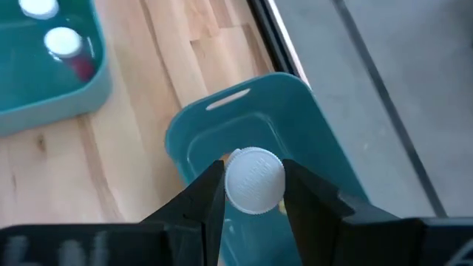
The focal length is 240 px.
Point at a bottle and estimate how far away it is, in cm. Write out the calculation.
Location: (63, 40)
Endpoints: (63, 61), (82, 40)
Span in pixels = sqrt((82 - 63)^2 + (61 - 40)^2) = 28 px
True span: about 2.5 cm
Distance from the camera = focal length * true span / span in pixels = 240 * 2.5 / 28 = 21.4 cm
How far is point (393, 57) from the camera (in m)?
1.40
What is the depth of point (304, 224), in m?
0.09
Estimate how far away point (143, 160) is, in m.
0.26
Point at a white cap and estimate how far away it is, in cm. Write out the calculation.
Location: (255, 176)
Endpoints: (254, 147), (254, 213)
Span in pixels = 213 - 147 = 66 px
True span: about 2.6 cm
Distance from the camera = focal length * true span / span in pixels = 240 * 2.6 / 66 = 9.5 cm
